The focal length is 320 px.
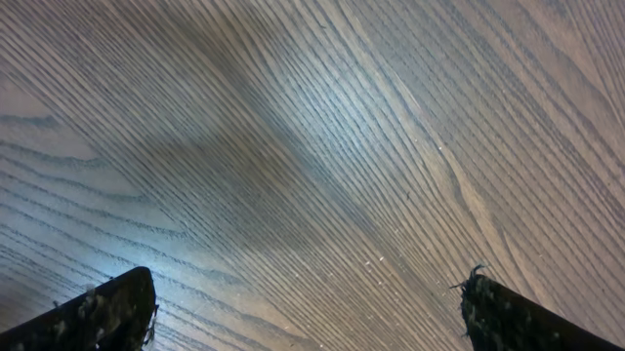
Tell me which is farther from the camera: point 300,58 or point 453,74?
point 453,74

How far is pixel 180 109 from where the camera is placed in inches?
7.13

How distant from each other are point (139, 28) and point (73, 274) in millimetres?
150

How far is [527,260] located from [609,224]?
8.0 cm

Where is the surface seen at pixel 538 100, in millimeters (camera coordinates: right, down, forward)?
(160, -54, 224)

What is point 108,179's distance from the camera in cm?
18.3

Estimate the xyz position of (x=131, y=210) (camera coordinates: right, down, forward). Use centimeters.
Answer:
(-10.9, 2.0, 18.9)

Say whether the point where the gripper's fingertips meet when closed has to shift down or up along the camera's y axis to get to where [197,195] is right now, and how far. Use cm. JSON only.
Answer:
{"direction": "up", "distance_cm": 2.2}

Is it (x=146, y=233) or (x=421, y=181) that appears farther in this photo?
(x=421, y=181)

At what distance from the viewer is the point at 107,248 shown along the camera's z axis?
0.19 m

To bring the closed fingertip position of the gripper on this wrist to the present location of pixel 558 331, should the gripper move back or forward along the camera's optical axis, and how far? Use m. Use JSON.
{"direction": "back", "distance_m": 0.033}

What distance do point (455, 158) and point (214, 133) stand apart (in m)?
0.16

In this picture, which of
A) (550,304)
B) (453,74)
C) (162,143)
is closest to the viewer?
(162,143)

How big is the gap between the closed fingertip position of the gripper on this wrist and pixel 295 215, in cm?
11.4

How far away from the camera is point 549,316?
2.64 inches

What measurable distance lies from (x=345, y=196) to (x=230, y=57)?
11.1cm

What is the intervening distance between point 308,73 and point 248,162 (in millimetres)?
65

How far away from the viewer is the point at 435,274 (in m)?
0.24

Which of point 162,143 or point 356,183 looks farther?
point 356,183

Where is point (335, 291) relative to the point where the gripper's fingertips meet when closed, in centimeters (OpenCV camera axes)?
(1.7, 4.9, 13.2)

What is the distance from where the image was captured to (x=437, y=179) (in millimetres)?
222

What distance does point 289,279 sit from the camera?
8.59 inches

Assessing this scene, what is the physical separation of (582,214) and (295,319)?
0.800 feet

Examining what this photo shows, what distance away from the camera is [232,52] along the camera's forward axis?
0.589 ft

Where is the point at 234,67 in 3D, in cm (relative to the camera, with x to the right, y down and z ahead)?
(-4.5, -6.2, 18.2)

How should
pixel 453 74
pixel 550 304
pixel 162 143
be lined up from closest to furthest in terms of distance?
1. pixel 162 143
2. pixel 453 74
3. pixel 550 304

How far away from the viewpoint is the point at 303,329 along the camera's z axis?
0.23 metres
